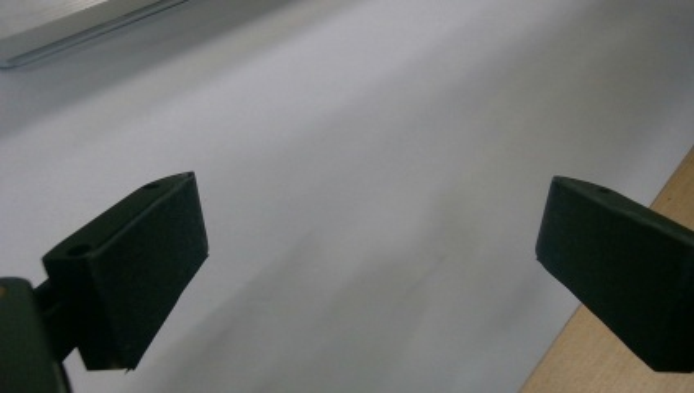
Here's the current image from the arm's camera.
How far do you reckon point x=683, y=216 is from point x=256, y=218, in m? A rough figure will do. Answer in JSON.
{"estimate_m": 0.18}
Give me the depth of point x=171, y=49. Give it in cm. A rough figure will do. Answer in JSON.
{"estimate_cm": 19}
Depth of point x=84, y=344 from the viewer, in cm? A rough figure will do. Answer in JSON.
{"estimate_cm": 6}
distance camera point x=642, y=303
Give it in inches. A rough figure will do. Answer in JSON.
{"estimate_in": 3}
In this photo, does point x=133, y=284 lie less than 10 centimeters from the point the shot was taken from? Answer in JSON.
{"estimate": true}
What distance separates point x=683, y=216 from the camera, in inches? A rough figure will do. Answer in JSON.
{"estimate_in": 6}
